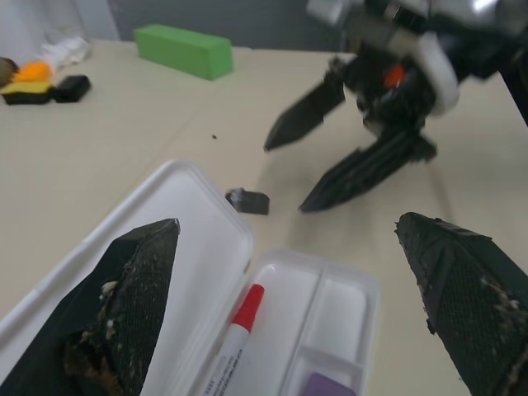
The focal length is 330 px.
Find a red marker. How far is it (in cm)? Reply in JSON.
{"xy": [224, 365], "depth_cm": 18.6}
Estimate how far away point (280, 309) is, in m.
0.217
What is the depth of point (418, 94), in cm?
18.1
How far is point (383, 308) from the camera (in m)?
0.217
